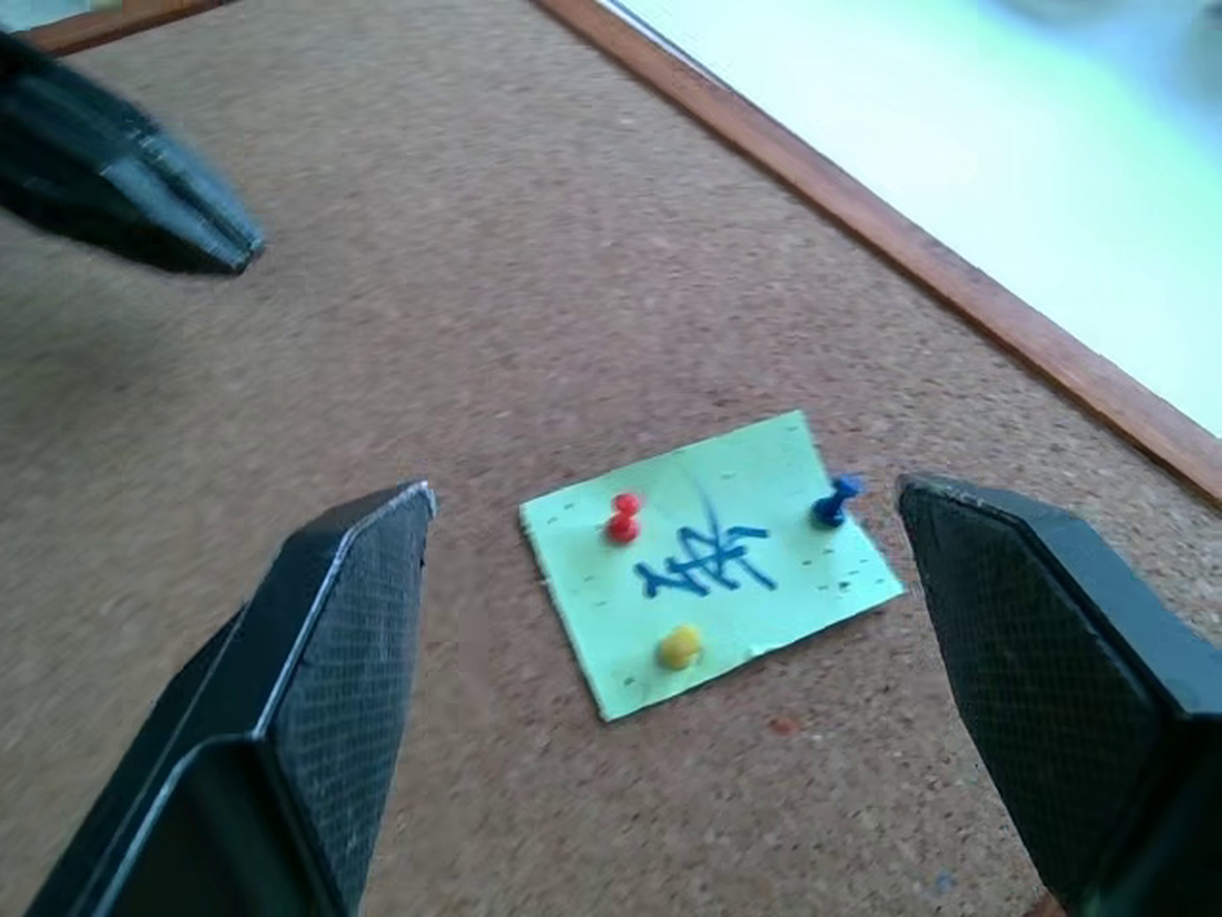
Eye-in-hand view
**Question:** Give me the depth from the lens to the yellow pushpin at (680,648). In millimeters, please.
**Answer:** about 158 millimeters

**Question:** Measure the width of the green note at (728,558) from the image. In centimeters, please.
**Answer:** about 6.3 centimeters

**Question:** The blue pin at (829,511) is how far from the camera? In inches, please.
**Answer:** about 7.0 inches

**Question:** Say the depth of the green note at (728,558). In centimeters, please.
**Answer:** about 17.3 centimeters

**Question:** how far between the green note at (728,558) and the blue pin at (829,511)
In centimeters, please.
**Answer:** about 2.7 centimeters

